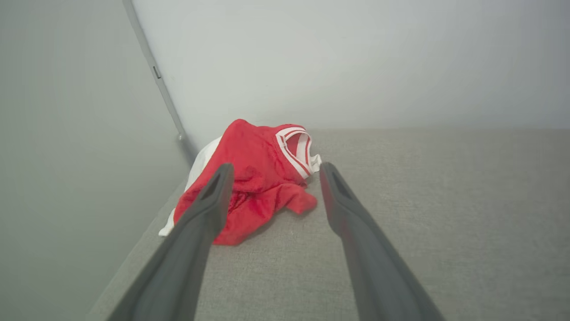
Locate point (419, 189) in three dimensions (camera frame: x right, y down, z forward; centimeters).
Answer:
(16.8, 4.5, 26.7)

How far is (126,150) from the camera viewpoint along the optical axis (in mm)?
545

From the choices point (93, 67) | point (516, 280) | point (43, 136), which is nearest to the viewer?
point (516, 280)

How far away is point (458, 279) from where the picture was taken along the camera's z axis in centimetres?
18.1

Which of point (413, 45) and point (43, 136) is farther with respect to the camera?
point (413, 45)

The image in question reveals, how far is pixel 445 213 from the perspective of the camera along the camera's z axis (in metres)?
0.234

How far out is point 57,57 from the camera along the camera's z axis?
39.0 cm

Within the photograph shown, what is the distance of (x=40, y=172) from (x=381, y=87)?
741 mm

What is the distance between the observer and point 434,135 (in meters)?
0.372

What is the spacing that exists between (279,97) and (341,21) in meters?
0.240

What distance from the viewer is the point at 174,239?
66 millimetres

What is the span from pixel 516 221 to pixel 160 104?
0.786 meters

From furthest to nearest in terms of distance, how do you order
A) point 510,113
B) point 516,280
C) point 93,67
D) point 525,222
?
1. point 510,113
2. point 93,67
3. point 525,222
4. point 516,280

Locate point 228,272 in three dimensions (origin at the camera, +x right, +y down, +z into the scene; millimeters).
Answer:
(-56, 120, 219)

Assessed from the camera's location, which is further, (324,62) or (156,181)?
(156,181)

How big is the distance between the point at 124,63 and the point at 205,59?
196mm

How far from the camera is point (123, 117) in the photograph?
20.99 inches

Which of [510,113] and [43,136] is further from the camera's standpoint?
[510,113]

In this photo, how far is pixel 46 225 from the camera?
0.382m

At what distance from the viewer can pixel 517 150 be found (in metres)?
0.307

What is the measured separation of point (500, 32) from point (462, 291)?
1.824 ft

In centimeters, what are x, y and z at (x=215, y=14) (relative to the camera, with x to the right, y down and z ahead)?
(-16.8, -34.0, 52.6)

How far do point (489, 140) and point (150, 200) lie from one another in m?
0.788
